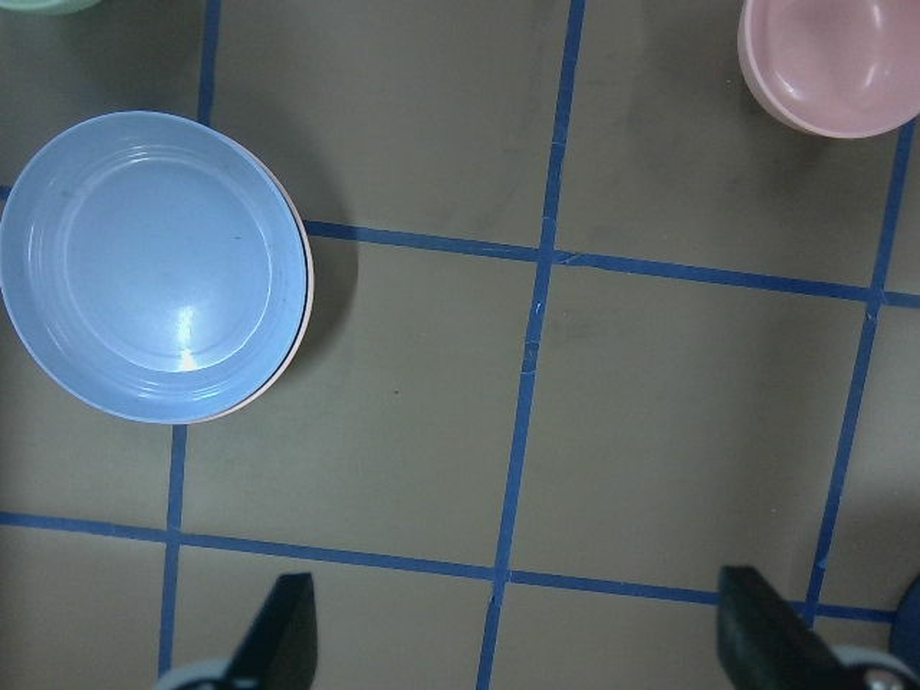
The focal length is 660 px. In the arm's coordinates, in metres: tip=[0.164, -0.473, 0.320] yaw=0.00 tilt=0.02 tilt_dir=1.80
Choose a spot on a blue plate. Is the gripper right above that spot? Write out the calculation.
Blue plate: at (158, 281)
Spot straight below the gripper: (483, 393)
Error right in the image ≈ -0.228 m
Error up in the image ≈ 0.084 m
Image right, in the arm's axes = (cos(yaw), sin(yaw)) = (cos(0.00), sin(0.00)) = (1.000, 0.000)
Image up, in the arm's axes = (-sin(yaw), cos(yaw)) = (0.000, 1.000)
Move = error right * image right + error up * image up = -0.228 * (1.000, 0.000) + 0.084 * (0.000, 1.000) = (-0.228, 0.084) m
New position = tip + move = (0.164, -0.473) + (-0.228, 0.084) = (-0.064, -0.389) m
Distance to move = sqrt((-0.228)^2 + 0.084^2) = 0.243 m
Lined up (within 0.02 m)? 0.243 >= 0.02, so no
